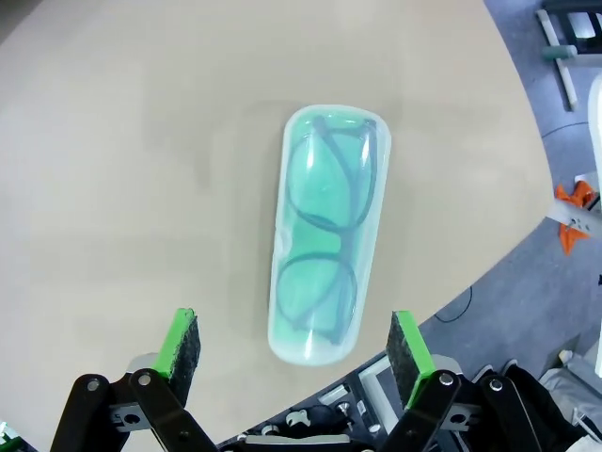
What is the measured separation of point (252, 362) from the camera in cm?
24.3

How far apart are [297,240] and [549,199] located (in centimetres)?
23.7

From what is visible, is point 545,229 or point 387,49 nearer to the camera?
point 387,49

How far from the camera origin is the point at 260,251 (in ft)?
0.71

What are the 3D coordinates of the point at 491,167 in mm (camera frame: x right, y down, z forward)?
(145, -50, 228)

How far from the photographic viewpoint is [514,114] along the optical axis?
0.715 feet

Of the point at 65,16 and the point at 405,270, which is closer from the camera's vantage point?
the point at 65,16

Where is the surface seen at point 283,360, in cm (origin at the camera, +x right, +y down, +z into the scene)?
(-1.4, 9.7, 24.7)

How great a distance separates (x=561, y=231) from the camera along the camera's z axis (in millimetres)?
1396

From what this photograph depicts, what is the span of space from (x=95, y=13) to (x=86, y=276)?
0.566 feet

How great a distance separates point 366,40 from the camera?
7.28 inches

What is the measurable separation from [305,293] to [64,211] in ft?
0.55

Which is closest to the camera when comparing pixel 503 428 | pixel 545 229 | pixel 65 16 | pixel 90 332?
pixel 503 428

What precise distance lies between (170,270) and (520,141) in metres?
0.28

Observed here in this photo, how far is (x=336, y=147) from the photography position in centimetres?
18.8

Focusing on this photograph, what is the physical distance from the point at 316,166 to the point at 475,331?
5.329ft

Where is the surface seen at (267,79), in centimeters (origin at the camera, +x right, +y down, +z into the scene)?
(-2.0, -8.9, 18.3)

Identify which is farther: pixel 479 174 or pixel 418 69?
pixel 479 174

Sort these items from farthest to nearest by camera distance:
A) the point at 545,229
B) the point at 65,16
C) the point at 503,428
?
the point at 545,229
the point at 65,16
the point at 503,428

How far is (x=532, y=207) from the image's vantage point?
0.818 ft

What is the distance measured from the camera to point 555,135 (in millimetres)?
1228

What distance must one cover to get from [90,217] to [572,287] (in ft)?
7.43

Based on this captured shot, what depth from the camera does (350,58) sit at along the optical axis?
0.19 m
